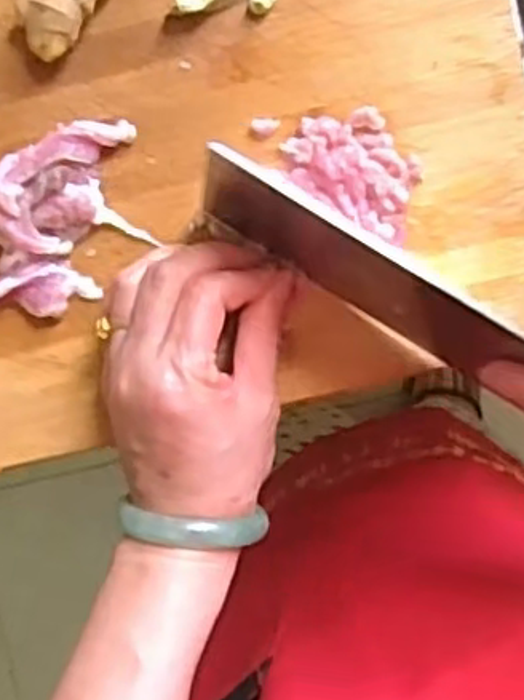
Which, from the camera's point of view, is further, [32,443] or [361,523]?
[361,523]

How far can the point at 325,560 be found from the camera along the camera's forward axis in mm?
555

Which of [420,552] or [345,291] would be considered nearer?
[345,291]

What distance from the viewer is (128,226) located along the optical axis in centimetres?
44.2

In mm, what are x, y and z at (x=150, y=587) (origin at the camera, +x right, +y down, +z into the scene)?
(-46, 96, 401)

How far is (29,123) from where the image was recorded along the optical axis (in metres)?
0.435

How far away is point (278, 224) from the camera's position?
43.7 centimetres

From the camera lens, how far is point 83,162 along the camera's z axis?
0.433 metres

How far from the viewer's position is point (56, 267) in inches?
17.28

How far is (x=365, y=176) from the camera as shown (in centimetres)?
43.0

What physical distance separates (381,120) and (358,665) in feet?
0.775

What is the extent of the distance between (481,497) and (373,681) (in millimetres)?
165

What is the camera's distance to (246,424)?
412 millimetres

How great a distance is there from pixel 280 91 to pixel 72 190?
0.103 metres

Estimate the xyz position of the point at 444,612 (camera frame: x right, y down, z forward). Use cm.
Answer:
(7.8, 11.2, 43.4)

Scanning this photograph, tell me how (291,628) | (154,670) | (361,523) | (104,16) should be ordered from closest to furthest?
(154,670)
(104,16)
(291,628)
(361,523)

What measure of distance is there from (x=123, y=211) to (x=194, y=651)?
0.632ft

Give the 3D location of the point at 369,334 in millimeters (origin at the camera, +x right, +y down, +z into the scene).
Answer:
(48, -7, 449)

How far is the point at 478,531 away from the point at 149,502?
180mm

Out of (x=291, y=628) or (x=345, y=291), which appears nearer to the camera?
(x=345, y=291)

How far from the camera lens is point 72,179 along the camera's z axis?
43.3cm

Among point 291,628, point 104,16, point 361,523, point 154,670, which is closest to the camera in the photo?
point 154,670

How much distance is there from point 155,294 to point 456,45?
0.565 ft
